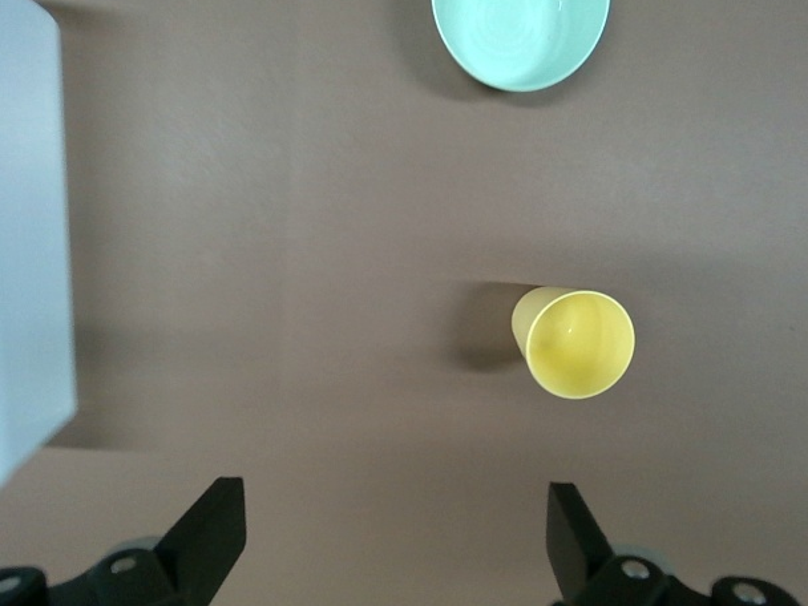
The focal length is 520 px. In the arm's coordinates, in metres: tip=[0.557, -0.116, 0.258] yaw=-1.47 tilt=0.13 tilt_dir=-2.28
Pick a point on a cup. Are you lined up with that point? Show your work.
Cup: at (576, 343)
Spot straight below the gripper: (388, 334)
Error right in the image ≈ 0.150 m
Error up in the image ≈ -0.009 m
Image right, in the arm's axes = (cos(yaw), sin(yaw)) = (cos(-1.47), sin(-1.47)) = (0.101, -0.995)
Image up, in the arm's axes = (-sin(yaw), cos(yaw)) = (0.995, 0.101)
Move = error right × image right + error up × image up = 0.150 × (0.101, -0.995) + (-0.009) × (0.995, 0.101) = (0.006, -0.150) m
Target = tip + move = (0.557, -0.116) + (0.006, -0.150) = (0.563, -0.266) m
Distance to move = √(0.006² + (-0.150)²) = 0.150 m
Lined up (within 0.02 m)? 0.150 ≥ 0.02, so no
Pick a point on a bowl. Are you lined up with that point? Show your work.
Bowl: at (522, 32)
Spot straight below the gripper: (388, 334)
Error right in the image ≈ 0.108 m
Error up in the image ≈ 0.228 m
Image right, in the arm's axes = (cos(yaw), sin(yaw)) = (cos(-1.47), sin(-1.47)) = (0.101, -0.995)
Image up, in the arm's axes = (-sin(yaw), cos(yaw)) = (0.995, 0.101)
Move = error right × image right + error up × image up = 0.108 × (0.101, -0.995) + 0.228 × (0.995, 0.101) = (0.238, -0.084) m
Target = tip + move = (0.557, -0.116) + (0.238, -0.084) = (0.795, -0.200) m
Distance to move = √(0.238² + (-0.084)²) = 0.252 m
Lined up (within 0.02 m)? 0.252 ≥ 0.02, so no
